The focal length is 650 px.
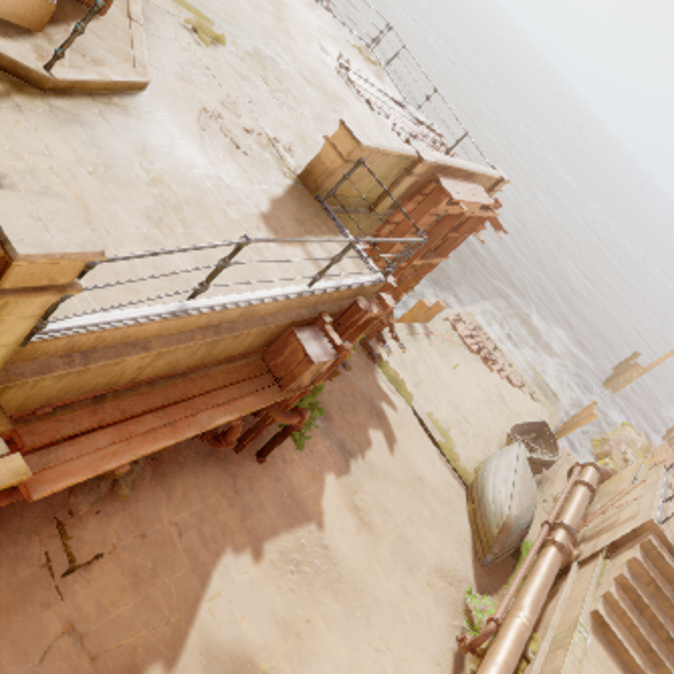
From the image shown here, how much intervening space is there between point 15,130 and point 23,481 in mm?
3467

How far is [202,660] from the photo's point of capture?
7749 millimetres

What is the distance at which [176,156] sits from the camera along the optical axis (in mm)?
8286

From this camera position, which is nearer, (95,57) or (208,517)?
(95,57)

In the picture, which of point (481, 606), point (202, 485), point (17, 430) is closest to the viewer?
point (17, 430)

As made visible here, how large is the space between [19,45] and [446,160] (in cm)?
802

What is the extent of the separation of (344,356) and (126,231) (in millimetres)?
3220

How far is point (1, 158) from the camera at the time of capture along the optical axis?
622 centimetres

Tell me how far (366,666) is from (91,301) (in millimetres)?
6966

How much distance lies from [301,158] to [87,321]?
20.7 feet

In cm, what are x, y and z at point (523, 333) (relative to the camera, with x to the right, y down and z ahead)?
(1081, -20, 3586)

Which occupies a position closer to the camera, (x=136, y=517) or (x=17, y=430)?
(x=17, y=430)

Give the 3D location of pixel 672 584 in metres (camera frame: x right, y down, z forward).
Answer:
(6.95, 5.08, 12.71)

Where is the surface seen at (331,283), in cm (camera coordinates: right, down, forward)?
(-2, -74, 879)

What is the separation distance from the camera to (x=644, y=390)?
50.4 metres

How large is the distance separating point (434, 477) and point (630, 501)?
4920 mm

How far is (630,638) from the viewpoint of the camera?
38.9ft

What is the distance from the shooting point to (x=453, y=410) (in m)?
18.9

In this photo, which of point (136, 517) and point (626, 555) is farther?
point (626, 555)

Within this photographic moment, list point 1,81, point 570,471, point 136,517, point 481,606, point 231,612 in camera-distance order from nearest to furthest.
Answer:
point 1,81 < point 136,517 < point 231,612 < point 481,606 < point 570,471

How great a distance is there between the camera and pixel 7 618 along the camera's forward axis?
6.42 metres

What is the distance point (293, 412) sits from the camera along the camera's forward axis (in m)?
9.26

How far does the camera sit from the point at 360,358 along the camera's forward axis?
16.1 m
